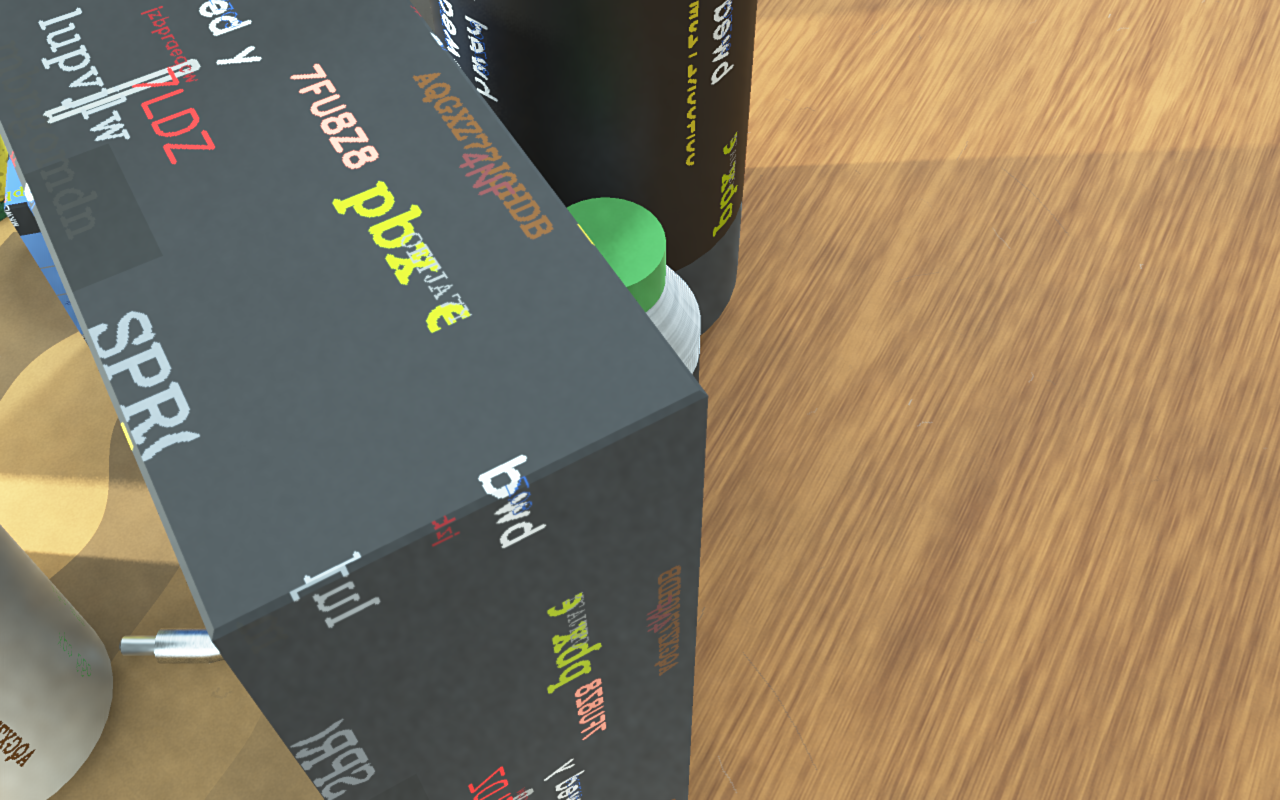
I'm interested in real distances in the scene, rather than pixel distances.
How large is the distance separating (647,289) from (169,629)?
6.50 inches

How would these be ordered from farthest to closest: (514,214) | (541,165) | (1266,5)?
1. (1266,5)
2. (541,165)
3. (514,214)

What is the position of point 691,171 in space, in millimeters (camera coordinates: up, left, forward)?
(63, -14, 345)

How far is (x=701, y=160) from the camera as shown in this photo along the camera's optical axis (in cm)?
34.5

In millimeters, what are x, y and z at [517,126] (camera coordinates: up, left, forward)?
(71, 32, 327)

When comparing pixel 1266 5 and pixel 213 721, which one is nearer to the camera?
pixel 213 721

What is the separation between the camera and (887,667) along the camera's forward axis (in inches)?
13.62

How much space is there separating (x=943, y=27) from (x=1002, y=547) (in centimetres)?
23.3

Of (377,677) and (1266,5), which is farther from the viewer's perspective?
(1266,5)

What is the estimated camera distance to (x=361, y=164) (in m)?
0.176

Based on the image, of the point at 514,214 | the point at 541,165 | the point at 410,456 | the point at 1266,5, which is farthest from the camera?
the point at 1266,5

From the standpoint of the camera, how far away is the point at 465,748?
0.195 meters

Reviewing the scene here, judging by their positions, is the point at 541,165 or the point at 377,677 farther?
the point at 541,165

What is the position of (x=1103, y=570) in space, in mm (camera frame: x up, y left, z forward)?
(-49, -134, 362)

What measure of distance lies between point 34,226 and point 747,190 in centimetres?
23.4

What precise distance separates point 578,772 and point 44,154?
0.137 meters

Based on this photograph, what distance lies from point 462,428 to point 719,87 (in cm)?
20.2

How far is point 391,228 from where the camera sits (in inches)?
6.65

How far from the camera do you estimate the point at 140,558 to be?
14.50 inches

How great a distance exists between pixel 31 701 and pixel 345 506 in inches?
7.82

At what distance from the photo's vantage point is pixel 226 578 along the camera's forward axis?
5.49 inches

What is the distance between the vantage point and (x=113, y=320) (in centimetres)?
16.1

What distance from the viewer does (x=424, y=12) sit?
50.9 centimetres
